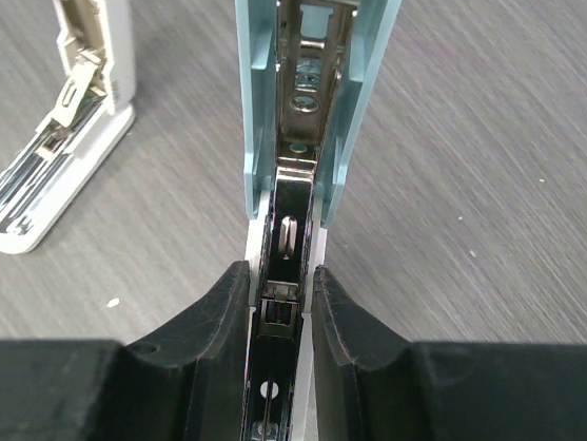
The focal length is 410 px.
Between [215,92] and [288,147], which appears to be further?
[215,92]

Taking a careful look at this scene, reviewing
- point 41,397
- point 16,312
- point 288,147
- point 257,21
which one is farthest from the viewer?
point 16,312

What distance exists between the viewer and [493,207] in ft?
0.81

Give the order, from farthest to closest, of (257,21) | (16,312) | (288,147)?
(16,312), (288,147), (257,21)

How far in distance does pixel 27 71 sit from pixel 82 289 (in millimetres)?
132

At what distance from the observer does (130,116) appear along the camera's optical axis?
230 mm

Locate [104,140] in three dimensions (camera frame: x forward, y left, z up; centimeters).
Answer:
(22.6, 10.4, 4.4)

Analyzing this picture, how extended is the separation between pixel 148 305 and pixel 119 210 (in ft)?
0.18

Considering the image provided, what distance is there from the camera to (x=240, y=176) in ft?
0.78

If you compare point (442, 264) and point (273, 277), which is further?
point (442, 264)

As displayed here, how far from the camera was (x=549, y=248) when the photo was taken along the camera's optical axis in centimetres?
24.6

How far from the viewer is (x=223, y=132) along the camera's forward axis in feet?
0.79

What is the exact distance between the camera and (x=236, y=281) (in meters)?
0.12

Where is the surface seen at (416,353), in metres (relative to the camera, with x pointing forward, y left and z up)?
(0.039, -0.012, -0.013)

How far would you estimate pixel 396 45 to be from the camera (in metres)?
0.26

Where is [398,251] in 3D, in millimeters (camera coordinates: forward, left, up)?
(239, -61, -18)

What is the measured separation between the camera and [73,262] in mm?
225

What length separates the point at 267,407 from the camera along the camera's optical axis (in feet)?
0.45

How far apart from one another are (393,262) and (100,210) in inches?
6.66

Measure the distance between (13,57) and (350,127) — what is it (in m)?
0.23

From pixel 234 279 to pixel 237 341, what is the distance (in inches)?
1.04

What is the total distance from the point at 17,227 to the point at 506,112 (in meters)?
0.29

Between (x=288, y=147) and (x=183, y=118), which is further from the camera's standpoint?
(x=183, y=118)
